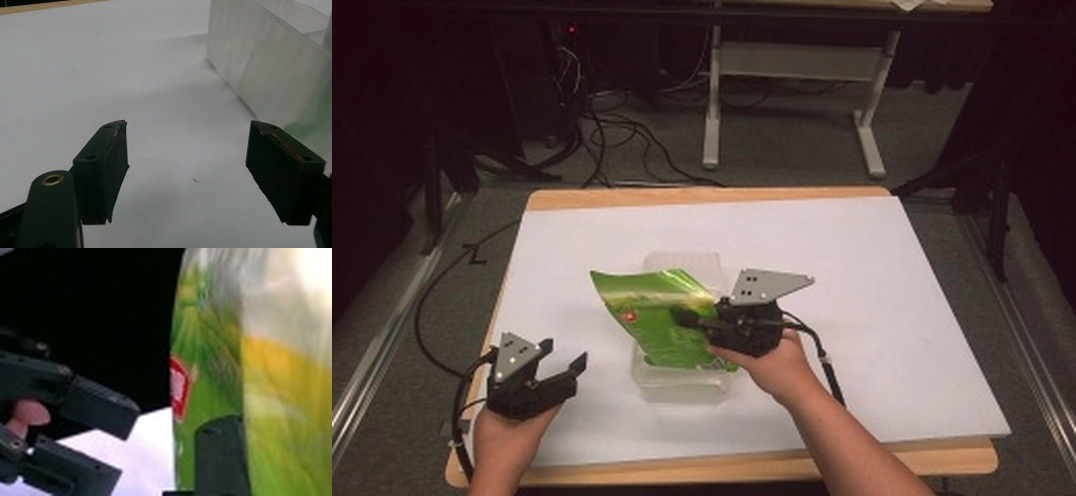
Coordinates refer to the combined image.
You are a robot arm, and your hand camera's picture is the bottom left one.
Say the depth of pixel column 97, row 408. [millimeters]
Approx. 302 mm
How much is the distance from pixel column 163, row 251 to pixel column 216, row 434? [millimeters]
Approx. 866 mm
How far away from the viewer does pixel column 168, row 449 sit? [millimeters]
Approx. 406 mm
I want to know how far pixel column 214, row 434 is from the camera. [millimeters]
Approx. 106 mm
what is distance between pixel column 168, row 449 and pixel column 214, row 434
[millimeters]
Approx. 304 mm
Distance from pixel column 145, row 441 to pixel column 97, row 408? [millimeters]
Approx. 123 mm
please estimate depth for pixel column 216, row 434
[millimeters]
Approx. 105 mm
